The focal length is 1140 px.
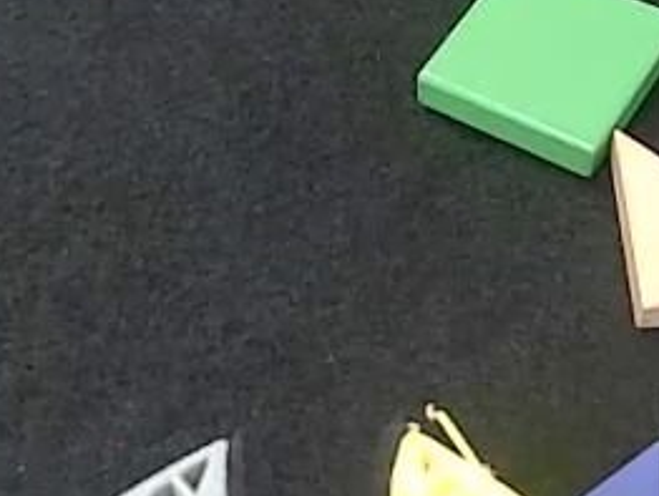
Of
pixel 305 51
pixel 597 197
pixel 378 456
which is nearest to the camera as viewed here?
pixel 378 456

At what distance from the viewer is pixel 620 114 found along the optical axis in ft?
0.647

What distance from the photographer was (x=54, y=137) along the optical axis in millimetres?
215

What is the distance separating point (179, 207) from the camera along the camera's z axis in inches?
8.04

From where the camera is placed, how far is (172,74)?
221mm

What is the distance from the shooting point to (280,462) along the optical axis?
0.177 metres

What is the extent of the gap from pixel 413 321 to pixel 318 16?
0.229 feet

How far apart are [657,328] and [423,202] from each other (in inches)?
1.76

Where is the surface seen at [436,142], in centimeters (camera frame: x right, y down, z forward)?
(1.9, -1.9, 20.7)

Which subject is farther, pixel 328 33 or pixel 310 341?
pixel 328 33

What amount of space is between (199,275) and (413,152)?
4.4cm

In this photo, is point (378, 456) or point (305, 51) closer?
point (378, 456)

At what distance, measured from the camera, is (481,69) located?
0.673ft

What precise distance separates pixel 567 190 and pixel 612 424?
0.143 ft

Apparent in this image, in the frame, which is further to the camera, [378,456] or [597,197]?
[597,197]

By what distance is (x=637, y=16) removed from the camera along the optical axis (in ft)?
0.683

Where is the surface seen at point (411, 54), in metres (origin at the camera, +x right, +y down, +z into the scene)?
(0.015, -0.037, 0.218)

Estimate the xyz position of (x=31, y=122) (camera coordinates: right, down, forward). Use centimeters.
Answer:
(-5.7, -2.4, 21.7)

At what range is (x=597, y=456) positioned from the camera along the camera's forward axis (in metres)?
0.173

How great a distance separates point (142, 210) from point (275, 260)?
27 mm

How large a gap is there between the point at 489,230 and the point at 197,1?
7.9cm

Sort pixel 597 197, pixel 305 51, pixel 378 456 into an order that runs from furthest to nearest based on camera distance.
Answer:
pixel 305 51
pixel 597 197
pixel 378 456

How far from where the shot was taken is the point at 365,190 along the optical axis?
203mm
